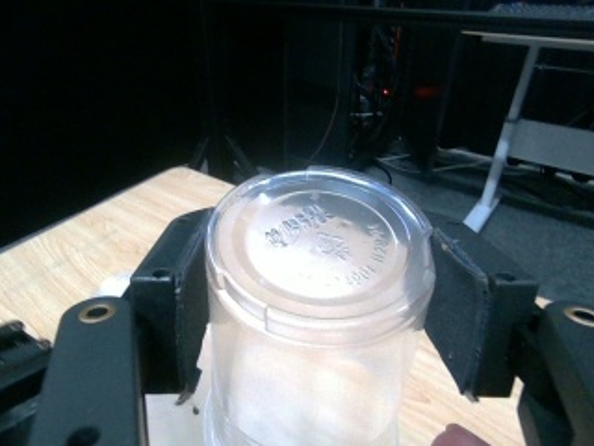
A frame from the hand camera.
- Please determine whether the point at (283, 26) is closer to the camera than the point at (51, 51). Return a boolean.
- false
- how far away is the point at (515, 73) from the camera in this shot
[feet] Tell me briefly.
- The point at (515, 73) sits about 6.0 feet away.
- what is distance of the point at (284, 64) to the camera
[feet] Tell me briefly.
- Its depth is about 5.0 feet.
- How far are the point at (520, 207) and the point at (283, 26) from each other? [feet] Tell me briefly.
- It comes to 3.9 feet.
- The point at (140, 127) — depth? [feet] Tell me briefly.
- Looks like 4.4 feet.
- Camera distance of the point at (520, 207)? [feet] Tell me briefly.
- About 5.7 feet from the camera.
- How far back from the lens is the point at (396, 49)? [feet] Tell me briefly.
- About 6.2 feet.
